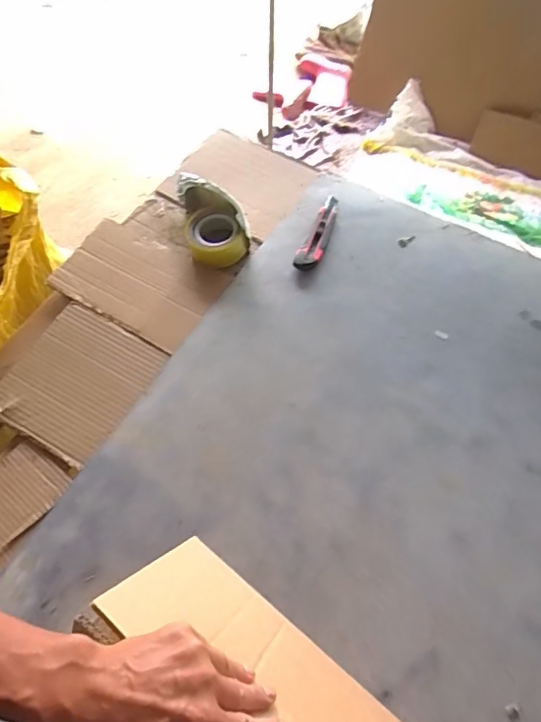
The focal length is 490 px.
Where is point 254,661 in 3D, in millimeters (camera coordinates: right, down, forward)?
(-15, 282, 462)

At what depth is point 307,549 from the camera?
1.968 feet

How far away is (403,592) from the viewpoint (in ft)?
1.870

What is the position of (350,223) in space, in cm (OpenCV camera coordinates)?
(13.3, -22.8, 82.0)

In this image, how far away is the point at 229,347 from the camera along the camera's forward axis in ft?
2.352

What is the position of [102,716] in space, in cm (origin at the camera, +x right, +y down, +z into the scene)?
(-11.3, 23.9, 33.1)

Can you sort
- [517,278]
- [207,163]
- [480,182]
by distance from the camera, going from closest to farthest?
1. [517,278]
2. [207,163]
3. [480,182]

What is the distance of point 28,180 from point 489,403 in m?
0.816

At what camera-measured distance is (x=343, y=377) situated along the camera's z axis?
0.707 m

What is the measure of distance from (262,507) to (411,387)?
0.267 metres

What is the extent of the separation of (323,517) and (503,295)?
0.439 metres

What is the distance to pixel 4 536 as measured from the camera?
1.999ft

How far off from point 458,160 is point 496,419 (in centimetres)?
151.2

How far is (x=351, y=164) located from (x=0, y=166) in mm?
1372

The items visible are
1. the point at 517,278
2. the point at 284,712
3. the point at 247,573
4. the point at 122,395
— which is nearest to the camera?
the point at 284,712

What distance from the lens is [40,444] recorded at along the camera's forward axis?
66.2cm

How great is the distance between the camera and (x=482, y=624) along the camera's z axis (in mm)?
558

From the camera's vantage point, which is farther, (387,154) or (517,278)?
(387,154)

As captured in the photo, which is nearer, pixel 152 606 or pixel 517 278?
pixel 152 606

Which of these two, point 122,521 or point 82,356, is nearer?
point 122,521

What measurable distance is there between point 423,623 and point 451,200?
1.603 metres

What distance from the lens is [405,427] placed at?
674mm

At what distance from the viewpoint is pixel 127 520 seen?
605 mm
